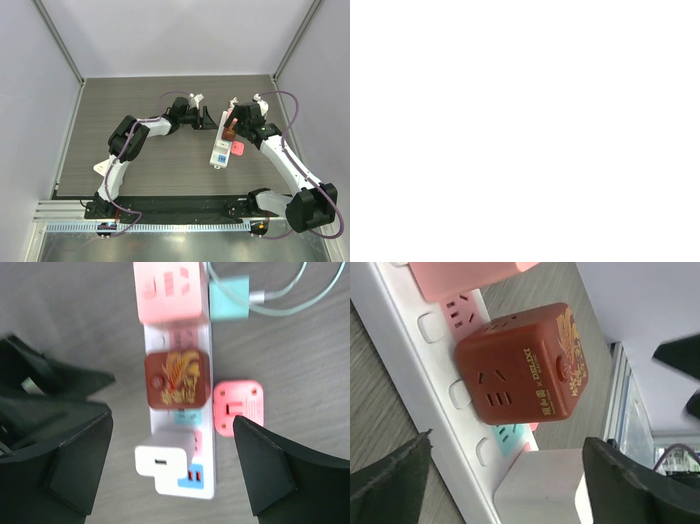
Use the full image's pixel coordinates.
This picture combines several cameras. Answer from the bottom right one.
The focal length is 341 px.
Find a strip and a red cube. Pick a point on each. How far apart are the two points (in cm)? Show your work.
Strip: pixel (368, 301), depth: about 17.4 cm
Red cube: pixel (520, 366), depth: about 18.0 cm
Offset in the image plane: about 8.5 cm
Depth offset = 18.0 - 17.4 = 0.6 cm
Distance = sqrt(offset in the image plane^2 + depth offset^2) = sqrt(8.5^2 + 0.6^2) = 8.5 cm
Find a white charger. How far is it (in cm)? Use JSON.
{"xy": [543, 491], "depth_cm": 20.2}
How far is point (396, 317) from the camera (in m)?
0.171
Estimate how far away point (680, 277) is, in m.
0.516
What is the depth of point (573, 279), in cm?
47.1
